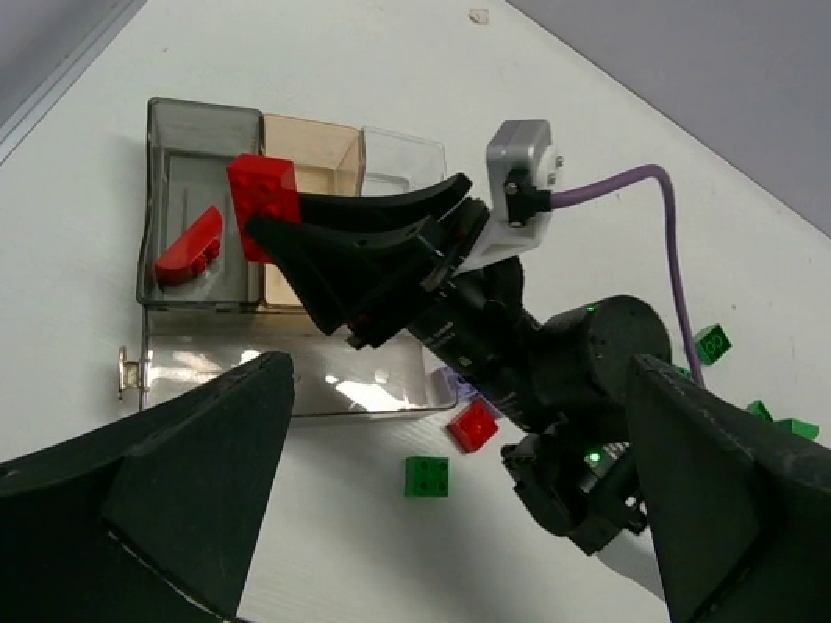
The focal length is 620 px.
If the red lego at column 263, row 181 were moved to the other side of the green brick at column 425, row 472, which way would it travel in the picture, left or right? right
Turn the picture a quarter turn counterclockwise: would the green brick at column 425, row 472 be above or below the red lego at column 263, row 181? above
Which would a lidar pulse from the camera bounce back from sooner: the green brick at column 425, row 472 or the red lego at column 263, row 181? the red lego
